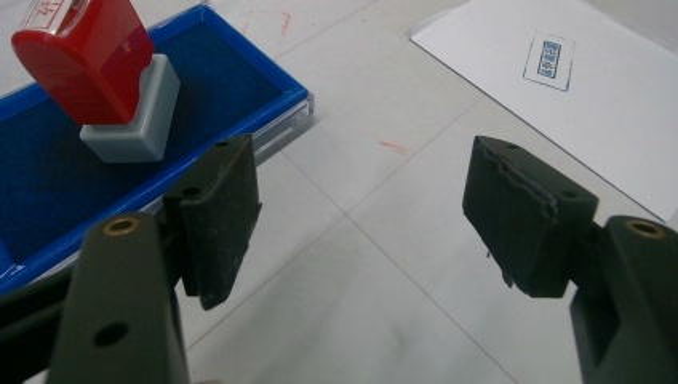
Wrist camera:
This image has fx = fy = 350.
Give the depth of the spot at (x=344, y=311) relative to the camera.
12.8 cm
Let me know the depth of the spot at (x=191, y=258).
7.9 cm
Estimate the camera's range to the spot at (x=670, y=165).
16.3 cm
